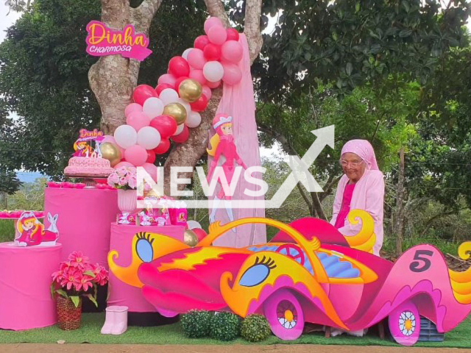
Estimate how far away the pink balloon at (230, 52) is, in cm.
525.4
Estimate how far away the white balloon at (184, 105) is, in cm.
528.1
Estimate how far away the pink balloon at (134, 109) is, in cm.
511.1
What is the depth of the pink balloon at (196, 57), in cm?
530.1
